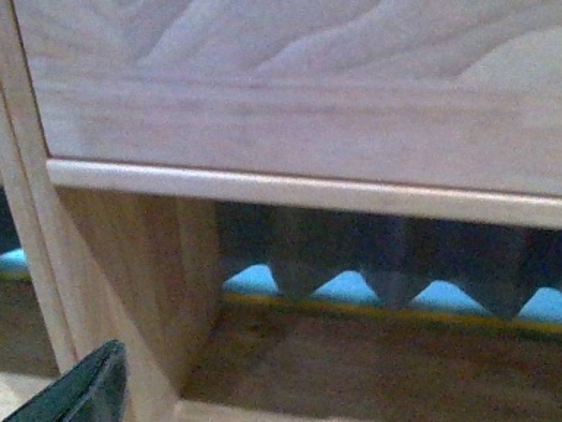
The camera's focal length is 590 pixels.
How much distance lies between the point at <25, 113> and the upright post at <8, 135>, point to point? In centimetres, please.
2.3 cm
So how far away from us is the point at <381, 109> in this picture? In centimetres, please.
31.5 cm
Which of these two is further from the camera: the point at <493, 76>, the point at <147, 135>?
the point at <147, 135>
